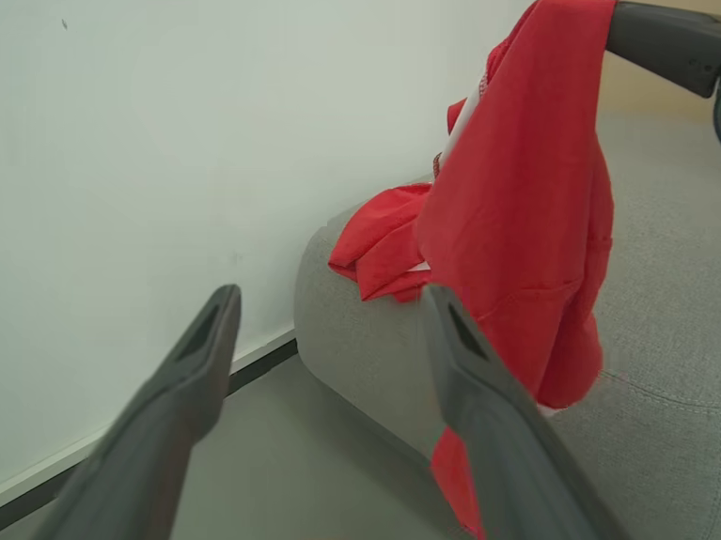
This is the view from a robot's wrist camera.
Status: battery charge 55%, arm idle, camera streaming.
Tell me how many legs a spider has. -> A spider has eight legs.
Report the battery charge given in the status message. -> The battery charge is 55%.
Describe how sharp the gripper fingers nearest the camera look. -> The gripper fingers closest to the camera look blurry and out of focus.
Depth estimate for the seat located at (x=674, y=320), please. Tell me briefly. -> Somewhere near 0.445 m.
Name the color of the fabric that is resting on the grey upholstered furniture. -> Red
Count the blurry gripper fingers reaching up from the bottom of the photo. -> There are two fingers reaching up from the bottom.
how about the hanging clothing located at (x=525, y=198), is it farther than 0.4 m from the camera -> nope
